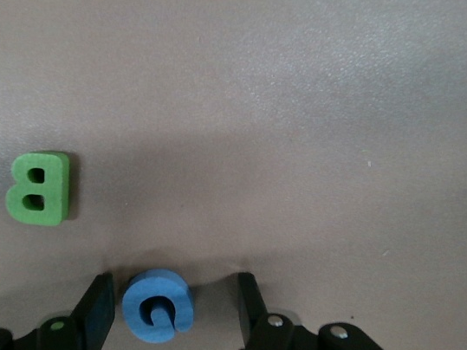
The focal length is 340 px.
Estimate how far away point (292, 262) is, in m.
0.150
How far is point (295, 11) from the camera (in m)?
0.137
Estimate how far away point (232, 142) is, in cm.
14.5
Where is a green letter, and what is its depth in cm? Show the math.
Position in the image: (37, 199)
Opposite edges: (37, 152), (37, 223)
Size in the image = 223 - 152 = 71 px
True size ≈ 3.1 cm
Depth = focal length · true size / size in the image = 340 · 3.1 / 71 = 14.8 cm
